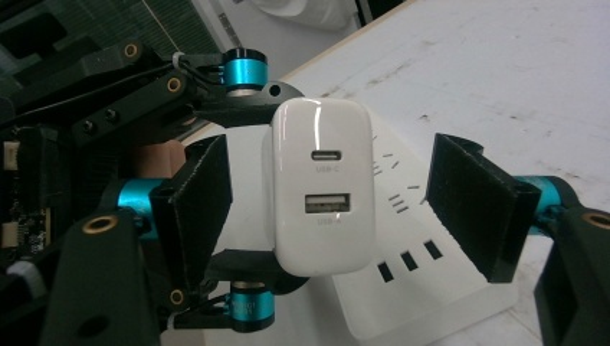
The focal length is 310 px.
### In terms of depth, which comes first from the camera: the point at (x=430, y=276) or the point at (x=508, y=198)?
point at (x=508, y=198)

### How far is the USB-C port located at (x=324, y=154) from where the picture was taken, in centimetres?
7.8

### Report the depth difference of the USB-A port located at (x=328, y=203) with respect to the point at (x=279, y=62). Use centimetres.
-183.1

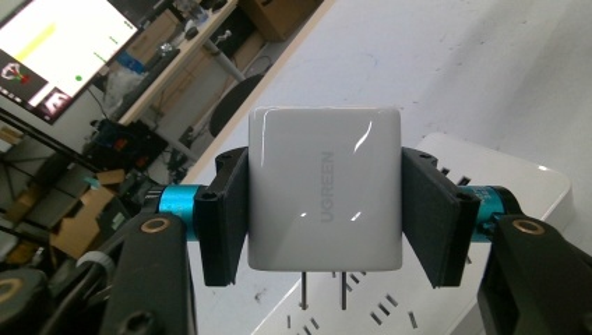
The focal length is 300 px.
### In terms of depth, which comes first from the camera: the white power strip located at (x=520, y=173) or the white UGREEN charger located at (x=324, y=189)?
white UGREEN charger

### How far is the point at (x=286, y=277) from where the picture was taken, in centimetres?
25.0

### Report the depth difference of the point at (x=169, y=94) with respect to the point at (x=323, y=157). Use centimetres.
207.7

